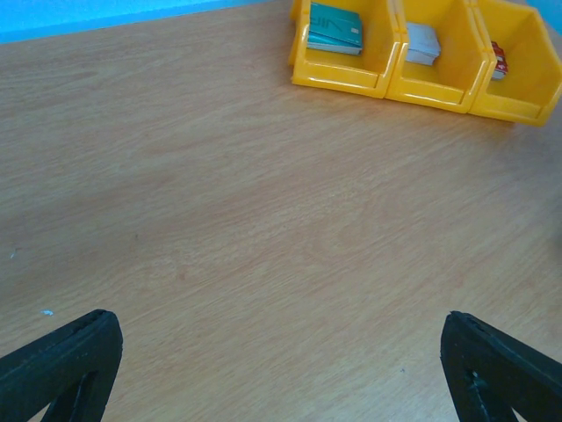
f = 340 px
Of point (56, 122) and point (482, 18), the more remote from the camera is point (482, 18).
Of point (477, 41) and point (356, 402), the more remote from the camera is point (477, 41).
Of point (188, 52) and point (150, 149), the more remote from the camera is point (188, 52).
